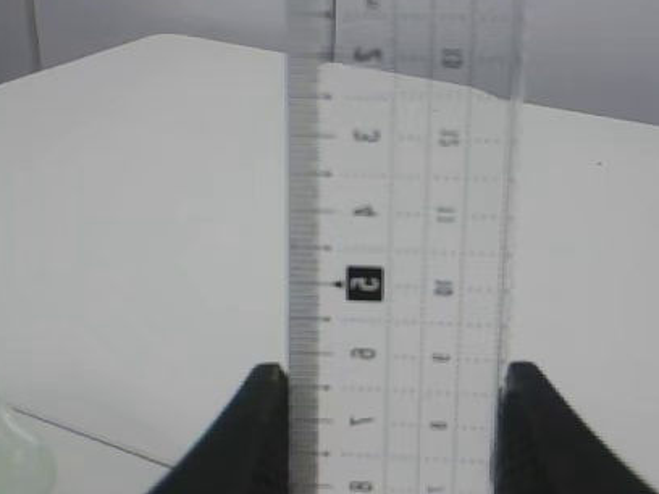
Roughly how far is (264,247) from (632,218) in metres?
0.28

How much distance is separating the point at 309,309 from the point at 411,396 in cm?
2.0

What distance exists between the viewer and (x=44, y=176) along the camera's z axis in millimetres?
623

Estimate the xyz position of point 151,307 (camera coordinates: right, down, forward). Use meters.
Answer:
(-0.101, 0.034, 0.464)

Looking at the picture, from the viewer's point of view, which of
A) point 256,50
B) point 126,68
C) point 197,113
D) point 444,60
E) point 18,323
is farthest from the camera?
point 256,50

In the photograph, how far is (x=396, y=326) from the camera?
0.374ft

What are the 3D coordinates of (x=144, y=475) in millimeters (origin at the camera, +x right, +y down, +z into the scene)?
(-78, 97, 349)

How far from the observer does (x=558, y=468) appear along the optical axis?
8.5cm

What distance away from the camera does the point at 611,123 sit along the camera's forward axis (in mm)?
774

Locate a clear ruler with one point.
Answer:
[404,234]

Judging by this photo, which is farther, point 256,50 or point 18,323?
point 256,50

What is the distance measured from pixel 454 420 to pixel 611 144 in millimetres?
662

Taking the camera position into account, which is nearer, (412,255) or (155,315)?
(412,255)

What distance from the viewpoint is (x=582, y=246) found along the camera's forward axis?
543 millimetres

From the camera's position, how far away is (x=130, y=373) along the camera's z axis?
0.41m

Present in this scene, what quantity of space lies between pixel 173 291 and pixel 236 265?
0.150 feet

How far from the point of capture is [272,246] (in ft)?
1.74

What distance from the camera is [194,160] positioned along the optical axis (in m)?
0.66
